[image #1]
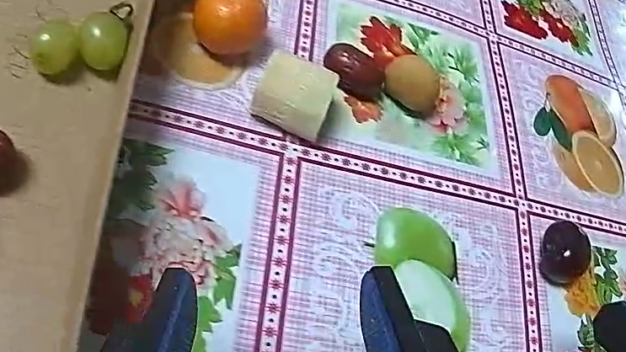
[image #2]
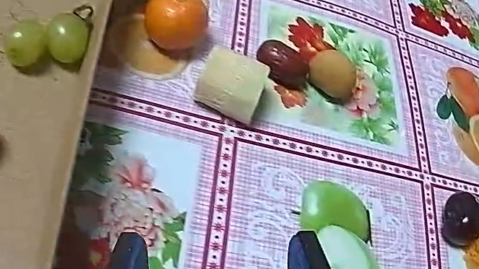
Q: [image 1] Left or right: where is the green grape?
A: Left.
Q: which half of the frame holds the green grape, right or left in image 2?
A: Left.
